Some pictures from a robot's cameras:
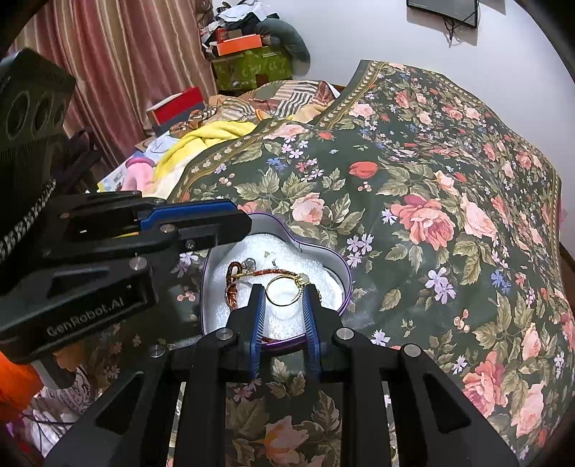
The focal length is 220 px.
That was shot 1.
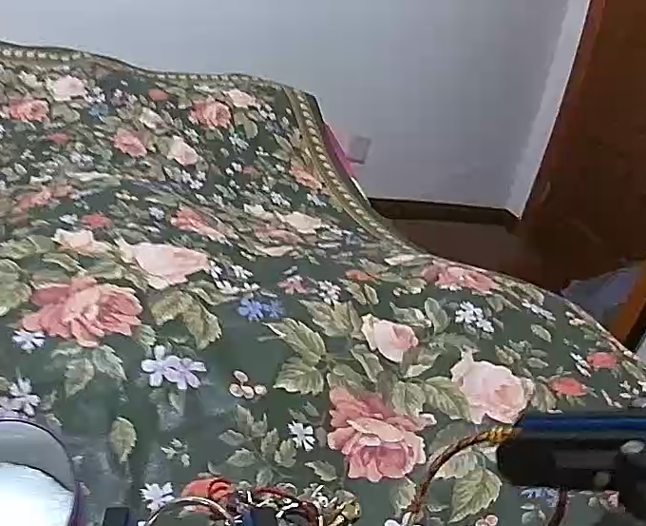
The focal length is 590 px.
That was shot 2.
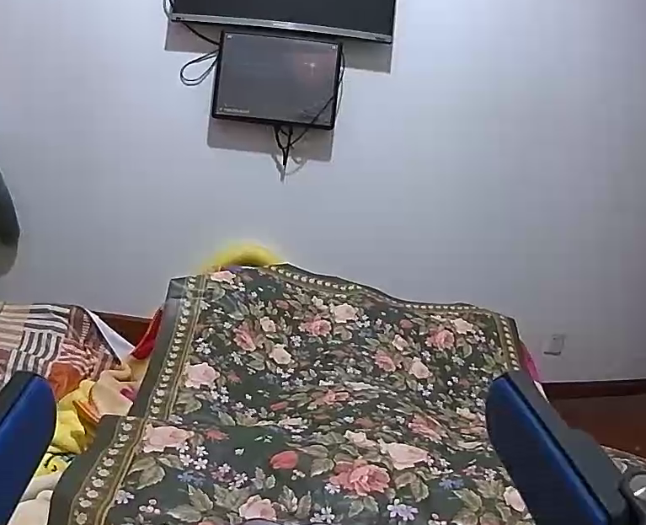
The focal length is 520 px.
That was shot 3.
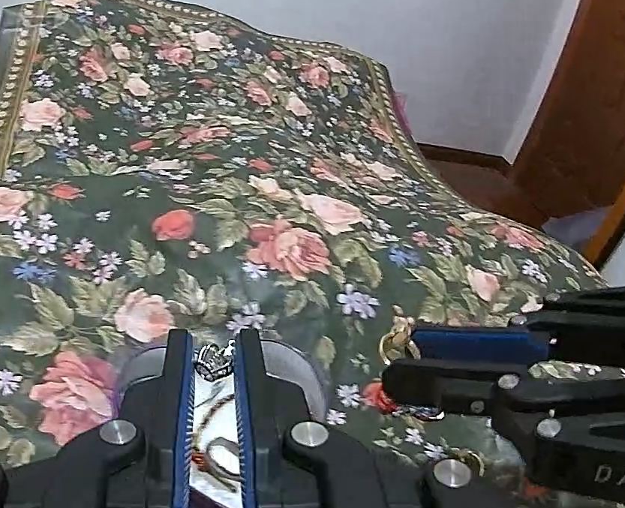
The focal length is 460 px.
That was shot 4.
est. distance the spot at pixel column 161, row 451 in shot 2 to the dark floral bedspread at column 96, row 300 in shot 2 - 0.092 m.
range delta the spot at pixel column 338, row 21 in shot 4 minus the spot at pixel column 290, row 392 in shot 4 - 1.463 m.
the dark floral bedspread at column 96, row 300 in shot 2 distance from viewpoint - 0.284 m.
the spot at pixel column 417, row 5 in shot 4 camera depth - 1.624 m.
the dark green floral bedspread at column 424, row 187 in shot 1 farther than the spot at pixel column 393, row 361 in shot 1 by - 0.116 m.
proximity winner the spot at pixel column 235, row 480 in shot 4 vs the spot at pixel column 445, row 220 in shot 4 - The spot at pixel column 235, row 480 in shot 4.
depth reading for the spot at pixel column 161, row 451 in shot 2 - 0.235 m.
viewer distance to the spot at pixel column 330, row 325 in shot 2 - 0.320 m.
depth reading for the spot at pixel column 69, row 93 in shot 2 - 0.729 m.
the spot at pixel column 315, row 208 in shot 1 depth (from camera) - 0.203 m.
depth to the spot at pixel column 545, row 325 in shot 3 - 1.964 m.
